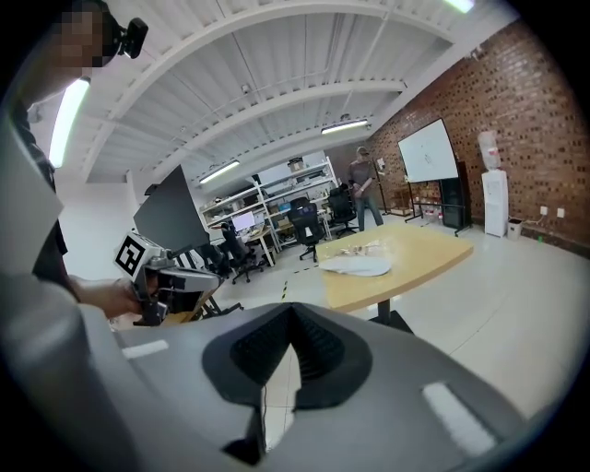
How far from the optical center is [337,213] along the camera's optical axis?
3377mm

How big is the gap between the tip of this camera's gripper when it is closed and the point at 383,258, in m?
0.574

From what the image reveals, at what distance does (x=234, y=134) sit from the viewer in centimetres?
248.3

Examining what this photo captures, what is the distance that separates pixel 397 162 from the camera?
114.93 inches

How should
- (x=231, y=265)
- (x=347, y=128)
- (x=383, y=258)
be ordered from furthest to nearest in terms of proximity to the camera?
(x=347, y=128) > (x=231, y=265) > (x=383, y=258)

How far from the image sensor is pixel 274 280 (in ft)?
7.568

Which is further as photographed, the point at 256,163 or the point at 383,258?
the point at 256,163

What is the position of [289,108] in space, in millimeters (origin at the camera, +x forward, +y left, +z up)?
(2214, 78, 2488)

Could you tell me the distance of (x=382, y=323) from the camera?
2.328ft

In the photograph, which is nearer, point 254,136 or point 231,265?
point 231,265

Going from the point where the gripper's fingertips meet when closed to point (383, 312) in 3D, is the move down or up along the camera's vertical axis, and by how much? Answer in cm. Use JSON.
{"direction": "down", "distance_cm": 43.1}

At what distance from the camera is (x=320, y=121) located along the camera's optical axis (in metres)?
2.990

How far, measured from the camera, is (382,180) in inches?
152.76

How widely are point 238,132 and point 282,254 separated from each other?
300.8 centimetres

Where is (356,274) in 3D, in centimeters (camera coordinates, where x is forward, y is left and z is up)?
(49.5, -24.3, -15.7)

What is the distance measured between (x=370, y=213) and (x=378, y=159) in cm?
180.6

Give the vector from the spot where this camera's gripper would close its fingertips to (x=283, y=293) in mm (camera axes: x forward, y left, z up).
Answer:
(1746, 125, -790)

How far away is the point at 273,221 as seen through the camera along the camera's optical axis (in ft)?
12.584

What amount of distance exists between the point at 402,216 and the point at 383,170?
161.4 cm

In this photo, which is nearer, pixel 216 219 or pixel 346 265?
pixel 346 265

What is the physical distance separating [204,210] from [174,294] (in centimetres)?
431.7

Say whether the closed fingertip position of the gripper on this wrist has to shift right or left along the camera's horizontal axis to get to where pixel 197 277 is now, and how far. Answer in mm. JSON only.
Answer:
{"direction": "left", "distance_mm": 154}

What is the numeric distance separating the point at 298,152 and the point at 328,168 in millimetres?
1092

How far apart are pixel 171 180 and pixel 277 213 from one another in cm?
270.4

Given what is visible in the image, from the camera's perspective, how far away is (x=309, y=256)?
2801 millimetres

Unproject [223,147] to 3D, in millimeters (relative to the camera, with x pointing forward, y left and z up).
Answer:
(2827, 1660, 2049)

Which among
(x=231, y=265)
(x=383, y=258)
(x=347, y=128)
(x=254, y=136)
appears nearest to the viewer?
(x=383, y=258)
